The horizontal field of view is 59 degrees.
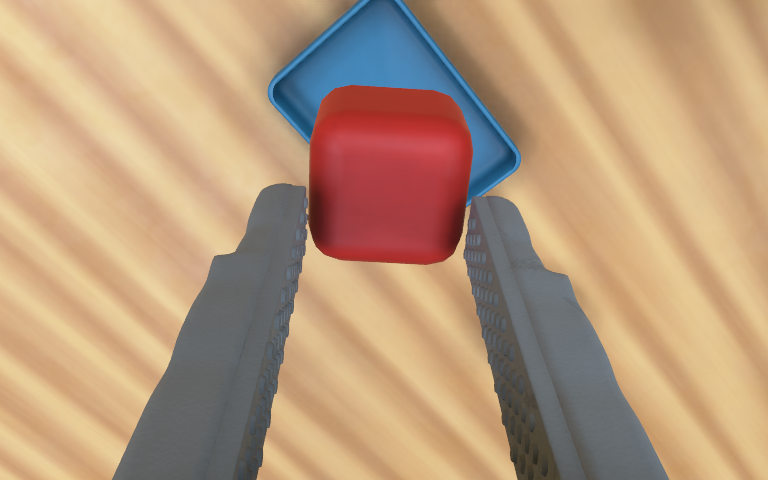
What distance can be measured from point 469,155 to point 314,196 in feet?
0.13

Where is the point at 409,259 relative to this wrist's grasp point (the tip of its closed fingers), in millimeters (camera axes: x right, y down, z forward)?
(6, 10, 2)

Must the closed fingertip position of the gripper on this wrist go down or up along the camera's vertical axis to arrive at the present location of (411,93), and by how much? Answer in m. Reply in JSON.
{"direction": "up", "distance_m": 0.033}

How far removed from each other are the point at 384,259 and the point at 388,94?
0.04m

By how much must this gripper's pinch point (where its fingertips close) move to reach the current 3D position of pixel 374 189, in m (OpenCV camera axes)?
(-0.003, -0.007, -0.008)

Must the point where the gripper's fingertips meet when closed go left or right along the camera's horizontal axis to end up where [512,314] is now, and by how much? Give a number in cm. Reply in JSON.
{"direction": "right", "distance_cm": 2.2}

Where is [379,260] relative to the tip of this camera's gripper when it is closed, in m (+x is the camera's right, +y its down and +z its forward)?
(-0.002, 0.010, 0.004)

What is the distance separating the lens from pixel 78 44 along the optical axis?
1.248ft

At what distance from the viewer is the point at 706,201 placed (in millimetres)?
429

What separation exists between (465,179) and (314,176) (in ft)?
0.12

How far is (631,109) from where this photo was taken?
401 millimetres

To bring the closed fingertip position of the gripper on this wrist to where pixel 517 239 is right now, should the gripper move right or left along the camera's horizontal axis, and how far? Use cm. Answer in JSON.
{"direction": "right", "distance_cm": 2.8}

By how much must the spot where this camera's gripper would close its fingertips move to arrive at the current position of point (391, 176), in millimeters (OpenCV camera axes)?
(1, -10, -10)

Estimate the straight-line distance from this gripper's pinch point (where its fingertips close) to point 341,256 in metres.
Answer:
0.01

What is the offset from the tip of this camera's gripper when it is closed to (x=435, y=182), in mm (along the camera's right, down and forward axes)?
(11, -9, -9)

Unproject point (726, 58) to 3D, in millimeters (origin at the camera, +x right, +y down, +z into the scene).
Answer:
(197, -104, 388)

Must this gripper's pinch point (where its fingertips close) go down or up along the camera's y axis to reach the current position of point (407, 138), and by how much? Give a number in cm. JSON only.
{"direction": "up", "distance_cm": 1.9}

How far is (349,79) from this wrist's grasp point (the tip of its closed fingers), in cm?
23.8

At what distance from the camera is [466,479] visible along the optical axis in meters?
0.54

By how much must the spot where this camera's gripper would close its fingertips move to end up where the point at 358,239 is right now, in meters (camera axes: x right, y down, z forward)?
(-0.007, 0.005, -0.002)
